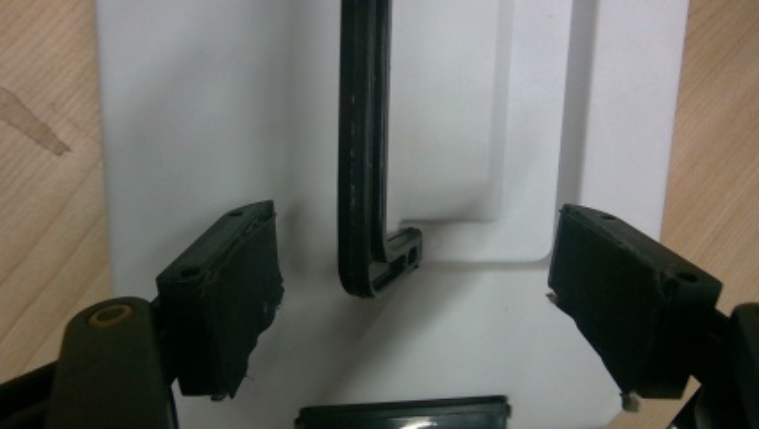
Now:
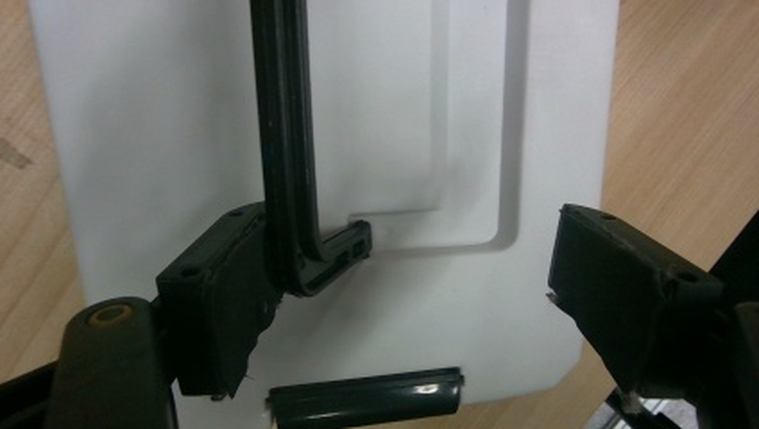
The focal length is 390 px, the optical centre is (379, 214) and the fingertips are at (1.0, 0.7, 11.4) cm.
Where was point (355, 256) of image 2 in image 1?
[410, 263]
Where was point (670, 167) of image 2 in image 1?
[724, 194]
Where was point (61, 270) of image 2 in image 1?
[87, 266]
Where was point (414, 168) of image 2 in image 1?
[471, 177]
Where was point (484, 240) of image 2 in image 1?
[539, 257]
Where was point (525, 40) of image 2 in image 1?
[590, 49]
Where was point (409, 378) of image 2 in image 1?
[452, 404]
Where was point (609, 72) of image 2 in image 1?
[674, 88]
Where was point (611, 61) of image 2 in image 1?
[677, 76]
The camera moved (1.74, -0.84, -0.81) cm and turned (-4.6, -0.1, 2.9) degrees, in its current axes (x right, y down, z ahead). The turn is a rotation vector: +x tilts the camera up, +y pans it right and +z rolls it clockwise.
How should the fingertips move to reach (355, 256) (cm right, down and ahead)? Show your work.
Same point in image 1: (410, 263)
Lens distortion: small
Corrected for the turn = (410, 263) rotated by (4.6, 0.1, -2.9) degrees = (412, 230)
Parallax in x = 412 - 355 = 57 px
Pixels from centre = 412 - 379 = 33 px
Depth = (focal length * move right - pixels from centre * move ahead) / parallax = (390 * 1.74 - 33 * (-0.81)) / 57 = (678.6 - (-26.73)) / 57 = 705.33 / 57 = 12.4 cm
Right of the camera = (x - centre x) * depth / focal length = (355 - 379) * 12.4 / 390 = -0.8 cm
Down from the camera = (y - centre y) * depth / focal length = (256 - 214) * 12.4 / 390 = 1.3 cm
Offset = (right, down, depth) - fingertips = (-0.8, 1.3, 12.4) - (1.0, 0.7, 11.4) = (-1.8, 0.6, 1.0) cm
Between the fingers? maybe
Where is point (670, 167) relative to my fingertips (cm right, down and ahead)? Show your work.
Same point in image 1: (724, 194)
Lens distortion: small
Corrected for the turn = (724, 194) rotated by (4.6, 0.1, -2.9) degrees = (726, 145)
Parallax in x = 726 - 670 = 56 px
Pixels from centre = 726 - 379 = 347 px
Depth = (focal length * move right - pixels from centre * move ahead) / parallax = (390 * 1.74 - 347 * (-0.81)) / 56 = (678.6 - (-281.07)) / 56 = 959.67 / 56 = 17.1 cm
Right of the camera = (x - centre x) * depth / focal length = (670 - 379) * 17.1 / 390 = 12.8 cm
Down from the camera = (y - centre y) * depth / focal length = (167 - 214) * 17.1 / 390 = -2.1 cm
Offset = (right, down, depth) - fingertips = (12.8, -2.1, 17.1) - (1.0, 0.7, 11.4) = (11.8, -2.8, 5.7) cm
Between the fingers? no
